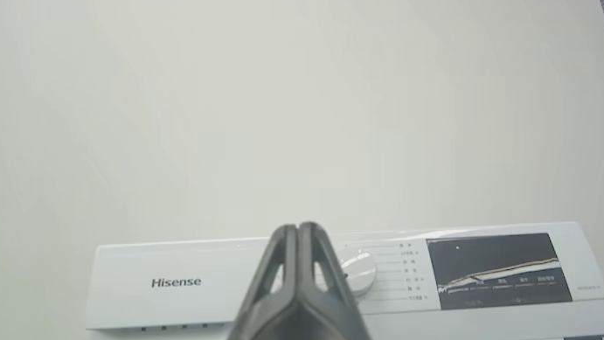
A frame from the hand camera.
Where along the depth axis is the spot at pixel column 138, row 10, counting from the camera? Roughly is fine.
127 centimetres
Check whether the spot at pixel column 584, row 178 lies at a greater depth than the spot at pixel column 285, row 88. Yes or no?
no
What distance separates the spot at pixel column 301, row 201 from the camera? Roughly is fine.
112 centimetres
distance from camera to the spot at pixel column 550, row 230? Roughly is fine.
52 centimetres
What depth would a depth sensor at the camera report for the spot at pixel column 524, row 184? Roughly is fine.
108 centimetres
Estimate depth: the spot at pixel column 160, row 142. Roughly is fine.
115 centimetres
how far is the spot at pixel column 301, row 201 from the spot at pixel column 160, row 142 in real life
Roughly is fine.
40 centimetres
